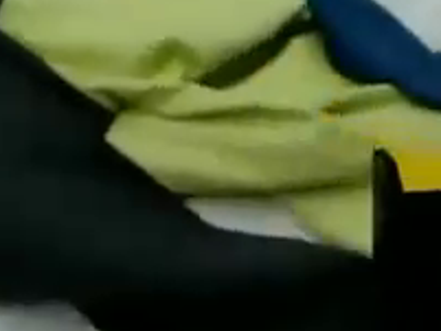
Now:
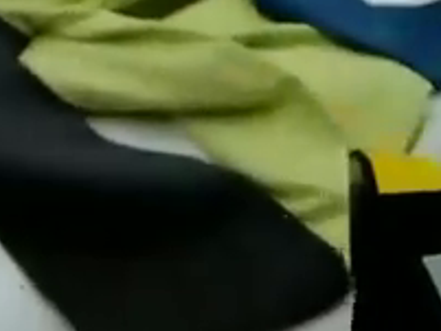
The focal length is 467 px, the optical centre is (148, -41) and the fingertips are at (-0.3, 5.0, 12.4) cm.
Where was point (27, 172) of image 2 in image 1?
[127, 264]
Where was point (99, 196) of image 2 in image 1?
[206, 284]
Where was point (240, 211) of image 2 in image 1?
[346, 285]
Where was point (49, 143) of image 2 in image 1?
[148, 232]
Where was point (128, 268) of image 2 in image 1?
out of view
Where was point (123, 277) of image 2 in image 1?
out of view
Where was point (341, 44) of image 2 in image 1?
[418, 104]
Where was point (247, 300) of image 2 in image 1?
out of view
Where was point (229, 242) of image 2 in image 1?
[344, 317]
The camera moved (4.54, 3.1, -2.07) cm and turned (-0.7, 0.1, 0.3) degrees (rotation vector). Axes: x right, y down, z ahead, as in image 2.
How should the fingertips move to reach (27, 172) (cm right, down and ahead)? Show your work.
Match in image 1: (127, 264)
Lens distortion: too large to triangulate
Depth ≈ 15.7 cm
Right of the camera ≈ -4.5 cm
Down from the camera ≈ 7.9 cm
Offset = (right, down, depth) - fingertips = (-4.5, 7.9, 15.7) - (-0.3, 5.0, 12.4) = (-4.2, 2.9, 3.3) cm
Between the fingers? no
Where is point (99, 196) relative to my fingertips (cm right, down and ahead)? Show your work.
Match in image 1: (206, 284)
Lens distortion: too large to triangulate
Depth ≈ 15.8 cm
Right of the camera ≈ -1.8 cm
Down from the camera ≈ 8.9 cm
Offset = (right, down, depth) - fingertips = (-1.8, 8.9, 15.8) - (-0.3, 5.0, 12.4) = (-1.5, 3.9, 3.4) cm
Between the fingers? no
